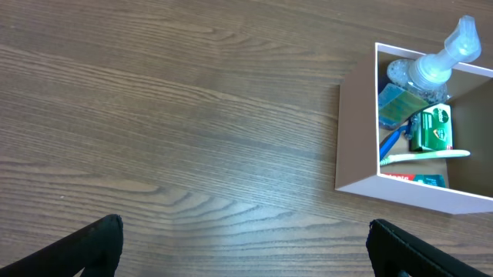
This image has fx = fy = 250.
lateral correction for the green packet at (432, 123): Right
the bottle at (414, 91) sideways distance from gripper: Right by 0.211m
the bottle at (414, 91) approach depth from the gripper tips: 0.237m
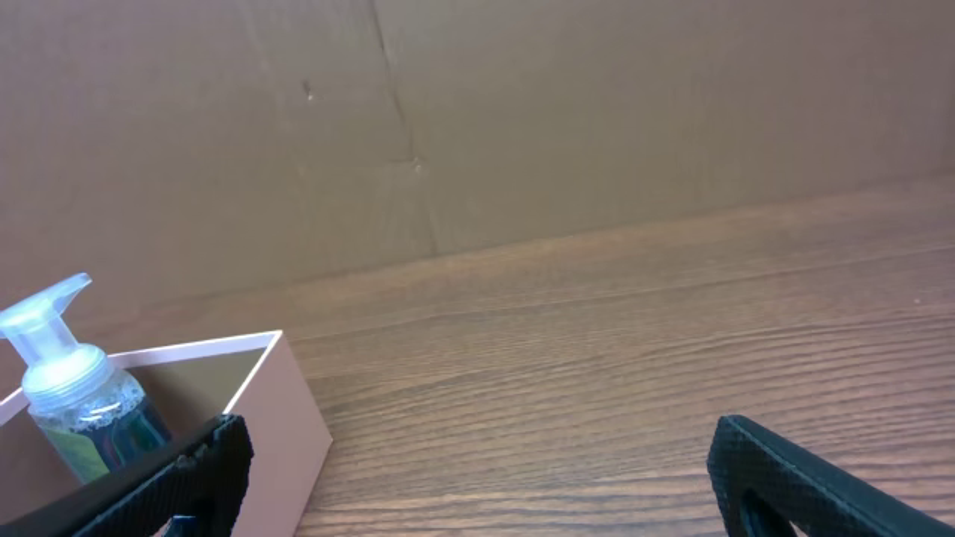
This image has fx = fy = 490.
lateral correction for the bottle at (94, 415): Left
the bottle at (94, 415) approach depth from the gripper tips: 0.151m
